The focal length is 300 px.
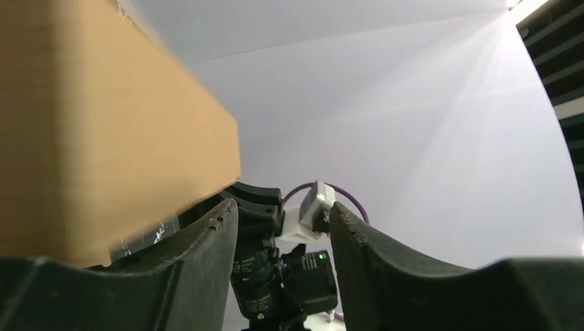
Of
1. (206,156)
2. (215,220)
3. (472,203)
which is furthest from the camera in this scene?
(472,203)

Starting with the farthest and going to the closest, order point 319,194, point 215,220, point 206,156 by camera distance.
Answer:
point 319,194 → point 206,156 → point 215,220

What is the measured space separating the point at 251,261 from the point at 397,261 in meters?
0.26

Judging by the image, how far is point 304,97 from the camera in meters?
0.82

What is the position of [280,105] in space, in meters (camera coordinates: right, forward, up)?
(-0.017, 0.822, 0.174)

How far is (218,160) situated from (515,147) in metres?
0.87

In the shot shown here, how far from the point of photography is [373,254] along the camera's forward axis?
8.0 cm

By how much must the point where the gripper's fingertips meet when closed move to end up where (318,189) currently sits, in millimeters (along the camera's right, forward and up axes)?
(36, 167, -5)

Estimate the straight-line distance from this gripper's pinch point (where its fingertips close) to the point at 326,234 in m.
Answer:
0.17

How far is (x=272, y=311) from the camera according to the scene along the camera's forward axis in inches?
13.52

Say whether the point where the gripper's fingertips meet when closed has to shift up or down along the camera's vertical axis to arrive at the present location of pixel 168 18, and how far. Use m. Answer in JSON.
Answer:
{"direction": "up", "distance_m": 0.336}

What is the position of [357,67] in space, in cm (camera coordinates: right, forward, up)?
(19.7, 83.0, 28.0)

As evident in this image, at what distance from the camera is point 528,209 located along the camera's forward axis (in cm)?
78.0

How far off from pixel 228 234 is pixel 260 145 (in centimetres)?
68.9

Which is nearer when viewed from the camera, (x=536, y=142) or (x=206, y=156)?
(x=206, y=156)

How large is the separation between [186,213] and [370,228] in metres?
0.24

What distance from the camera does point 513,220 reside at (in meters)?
0.78

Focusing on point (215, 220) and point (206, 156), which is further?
point (206, 156)

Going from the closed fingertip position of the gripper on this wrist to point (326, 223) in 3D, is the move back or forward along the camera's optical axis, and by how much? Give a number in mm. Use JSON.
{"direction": "forward", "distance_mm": 154}

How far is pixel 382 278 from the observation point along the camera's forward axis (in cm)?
6.8

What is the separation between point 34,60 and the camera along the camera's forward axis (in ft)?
0.29

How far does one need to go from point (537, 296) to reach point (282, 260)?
334 millimetres

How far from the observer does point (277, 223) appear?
0.986 feet

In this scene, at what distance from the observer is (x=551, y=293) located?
0.03 metres

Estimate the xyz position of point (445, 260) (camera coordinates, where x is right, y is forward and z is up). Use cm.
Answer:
(41.3, 76.8, -23.9)

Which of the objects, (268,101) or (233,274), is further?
(268,101)

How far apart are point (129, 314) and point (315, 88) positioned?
32.24 inches
